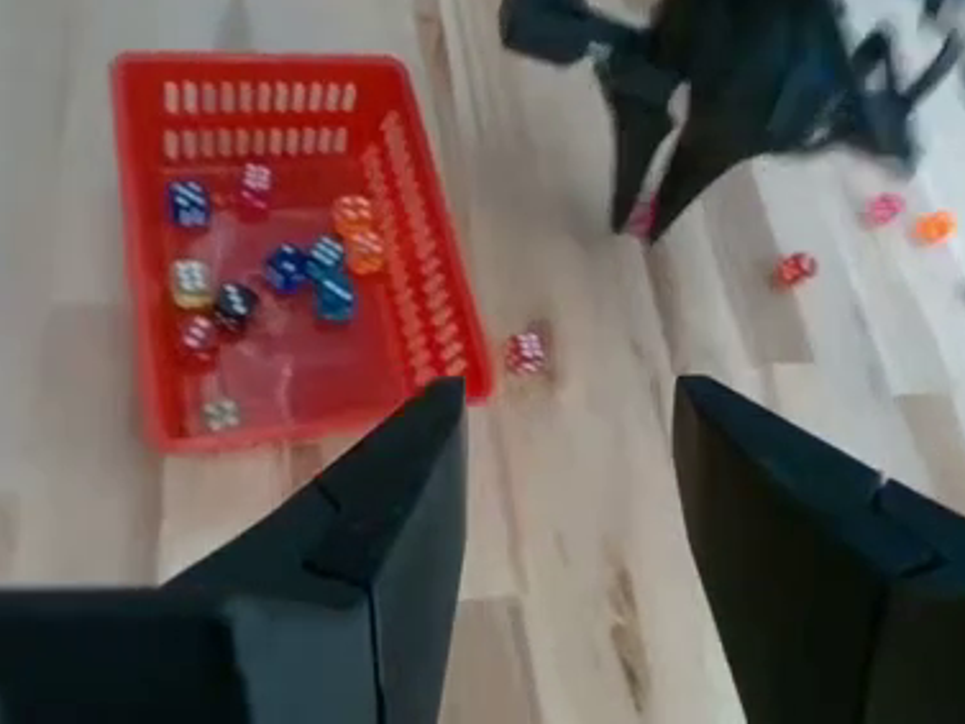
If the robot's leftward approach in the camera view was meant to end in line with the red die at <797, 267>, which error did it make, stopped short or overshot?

overshot

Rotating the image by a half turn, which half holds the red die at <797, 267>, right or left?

left

